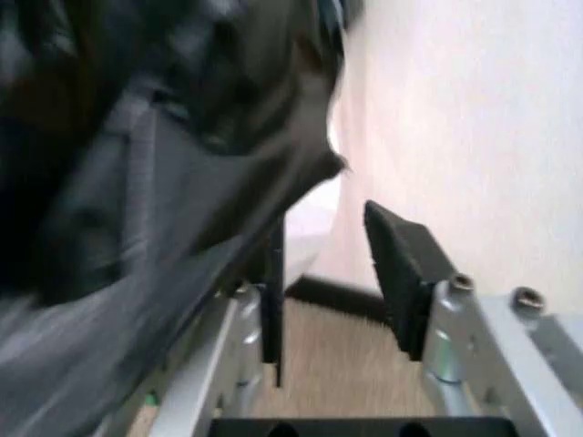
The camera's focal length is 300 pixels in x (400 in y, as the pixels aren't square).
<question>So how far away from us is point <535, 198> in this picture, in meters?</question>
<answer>0.407m, roughly.</answer>
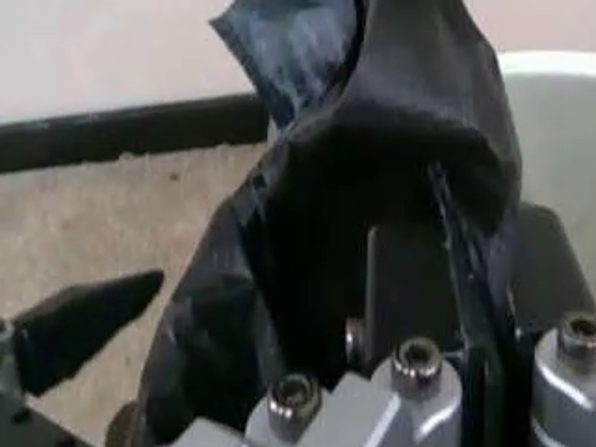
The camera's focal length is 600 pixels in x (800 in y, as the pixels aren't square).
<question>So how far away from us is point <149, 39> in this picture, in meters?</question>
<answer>0.632m, roughly.</answer>
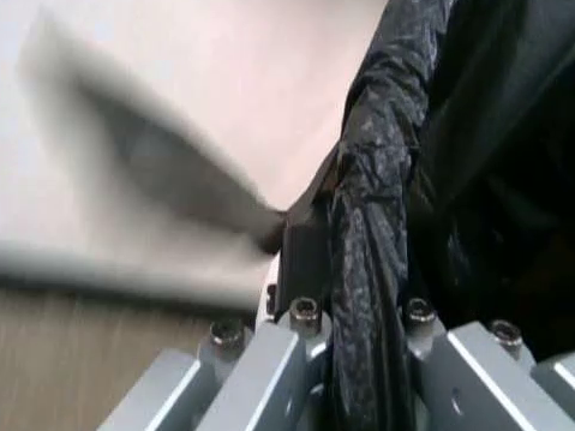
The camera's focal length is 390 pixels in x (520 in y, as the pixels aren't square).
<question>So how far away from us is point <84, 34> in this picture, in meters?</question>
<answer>0.348m, roughly.</answer>
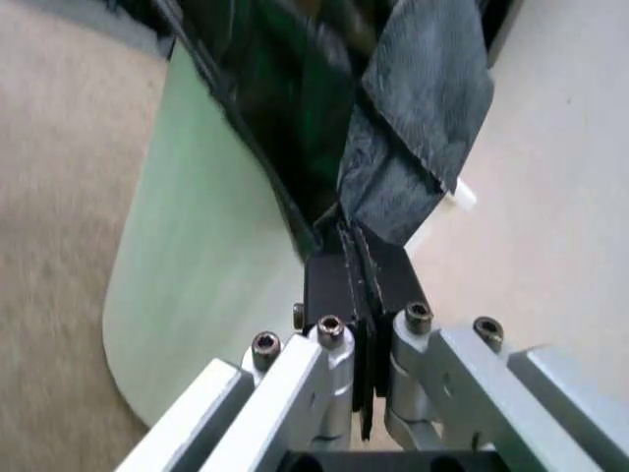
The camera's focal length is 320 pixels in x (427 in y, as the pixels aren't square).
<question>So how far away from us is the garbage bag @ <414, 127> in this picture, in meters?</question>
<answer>0.128m, roughly.</answer>
